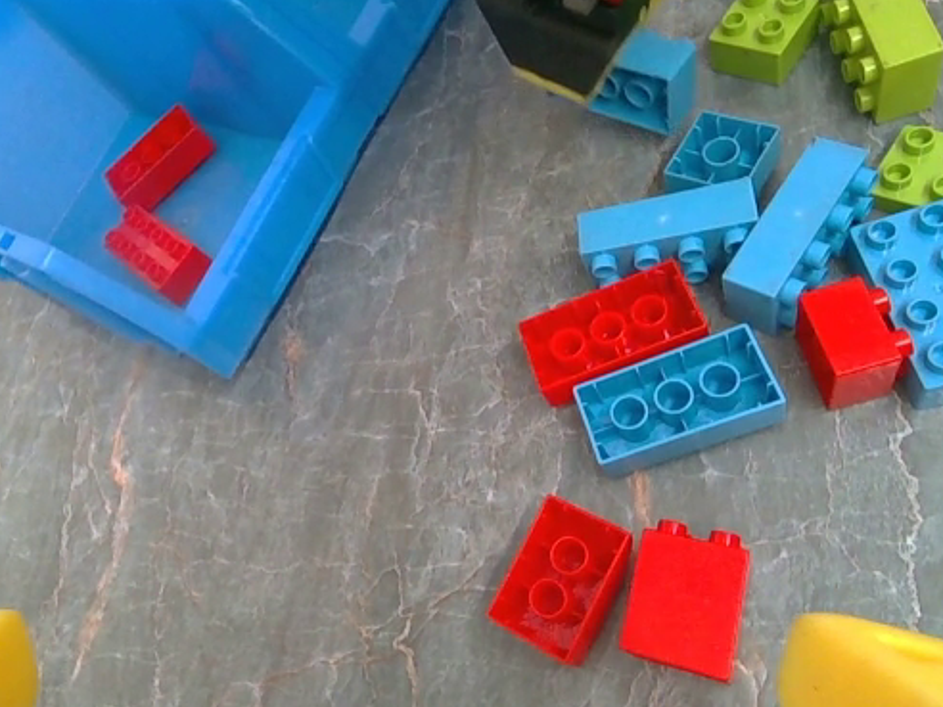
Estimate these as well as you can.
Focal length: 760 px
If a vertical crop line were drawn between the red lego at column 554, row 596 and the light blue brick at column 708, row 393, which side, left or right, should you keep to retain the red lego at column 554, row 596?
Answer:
left
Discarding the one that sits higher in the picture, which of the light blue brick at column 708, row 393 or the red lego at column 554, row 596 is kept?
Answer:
the red lego
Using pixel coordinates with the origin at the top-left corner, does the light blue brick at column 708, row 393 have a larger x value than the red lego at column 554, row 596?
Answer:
yes
